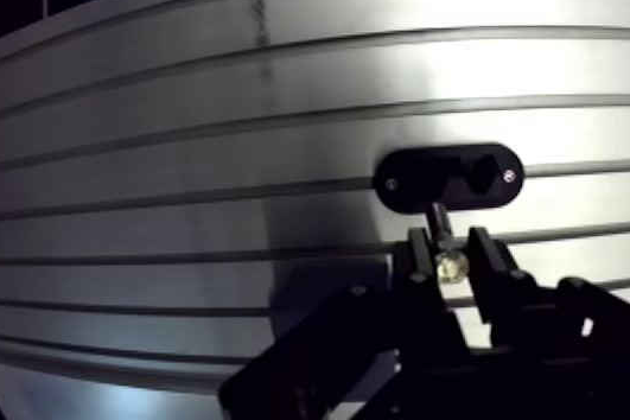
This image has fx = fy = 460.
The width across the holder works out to 45 millimeters.
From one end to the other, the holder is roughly 107 millimeters.
